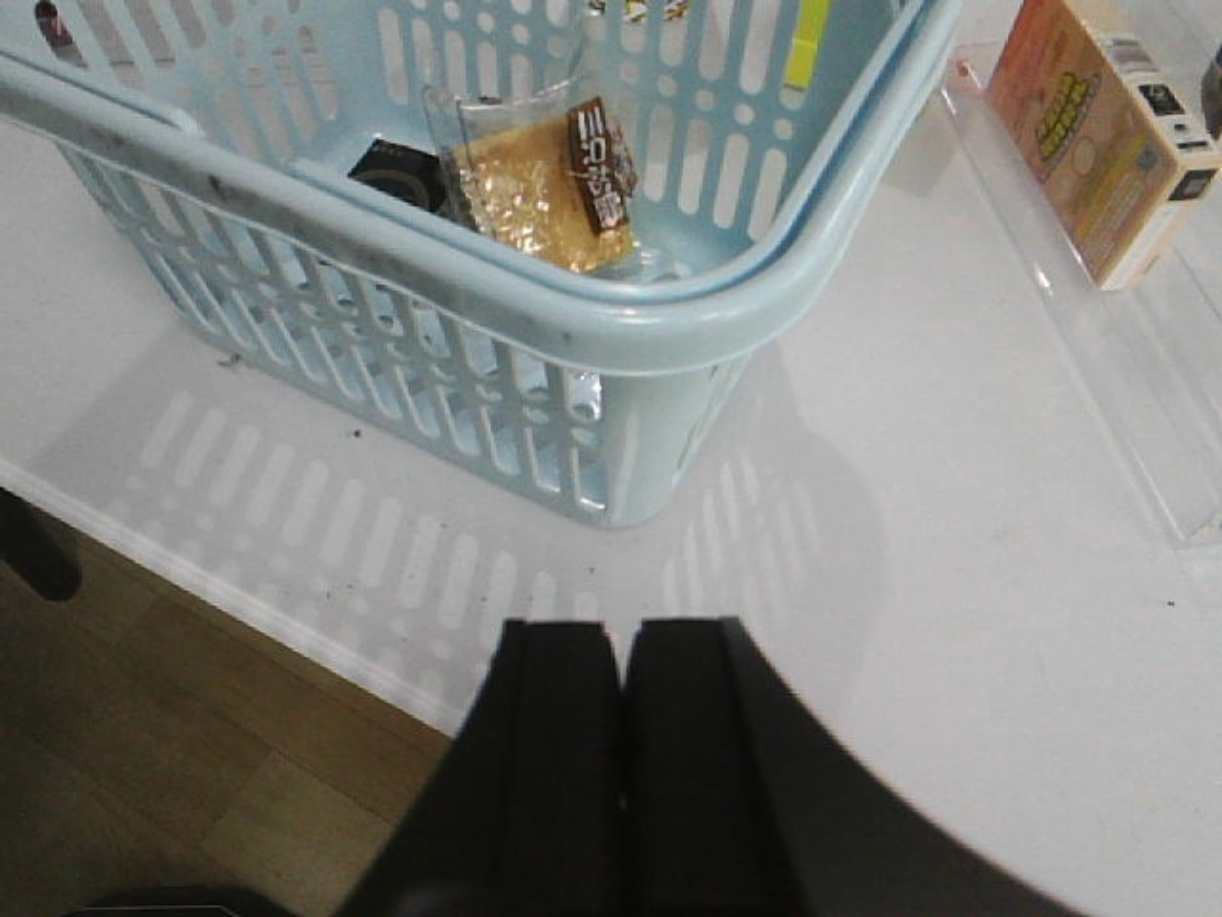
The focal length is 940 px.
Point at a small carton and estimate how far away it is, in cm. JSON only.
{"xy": [1121, 161], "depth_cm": 44.6}
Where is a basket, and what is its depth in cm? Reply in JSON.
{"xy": [239, 115], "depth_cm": 44.4}
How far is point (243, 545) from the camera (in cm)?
39.9
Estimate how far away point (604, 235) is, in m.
0.440
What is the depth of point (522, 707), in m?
0.095
